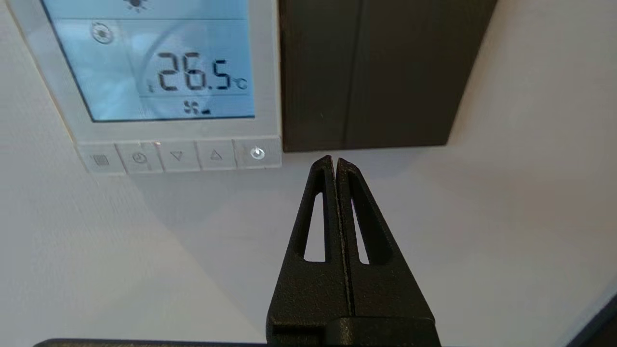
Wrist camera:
Query: The button at (215, 151) width?
Result: 0.6 inches.
Query: what depth is the button at (215, 151) at
Result: 5.5 inches.
